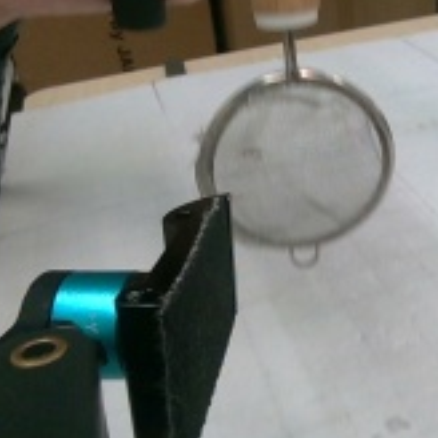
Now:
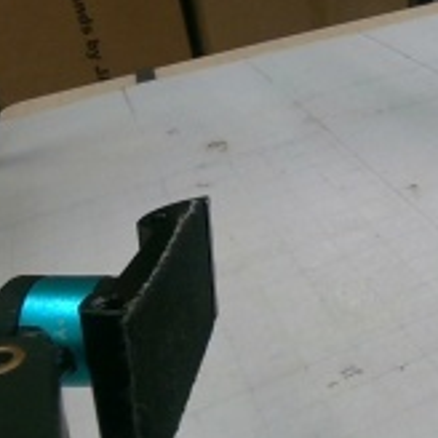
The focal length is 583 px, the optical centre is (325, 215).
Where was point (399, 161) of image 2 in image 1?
out of view
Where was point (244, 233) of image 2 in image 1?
[279, 255]
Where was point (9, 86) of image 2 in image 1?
[34, 71]
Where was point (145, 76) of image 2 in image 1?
[175, 69]
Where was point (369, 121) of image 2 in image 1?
[410, 137]
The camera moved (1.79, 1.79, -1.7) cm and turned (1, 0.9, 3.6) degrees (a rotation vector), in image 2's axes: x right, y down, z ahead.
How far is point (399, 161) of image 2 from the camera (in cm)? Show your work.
Match in image 1: out of view, so can't triangulate
Depth ≈ 38.1 cm
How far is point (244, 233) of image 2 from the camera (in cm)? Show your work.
Match in image 1: (279, 255)
Lens distortion: small
Corrected for the turn = (279, 255) rotated by (-1, -0.9, -3.6) degrees = (273, 268)
Disparity in y = 268 - 233 = 35 px
Pixels from centre = 268 - 215 = 53 px
Depth = (focal length · move down - pixels from centre · move ahead) / disparity = (583 · 1.79 - 53 · (-1.7)) / 35 = (1043.57 - (-90.1)) / 35 = 1133.67 / 35 = 32.4 cm
